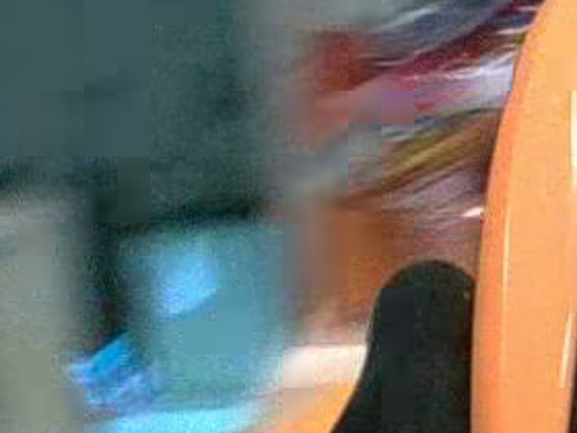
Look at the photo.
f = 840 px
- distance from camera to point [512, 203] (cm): 6.9
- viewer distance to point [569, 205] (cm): 6.8
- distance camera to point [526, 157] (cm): 7.0
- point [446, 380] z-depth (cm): 6.6
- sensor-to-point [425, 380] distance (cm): 6.5
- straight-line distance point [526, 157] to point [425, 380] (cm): 2.1
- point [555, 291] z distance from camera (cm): 6.5
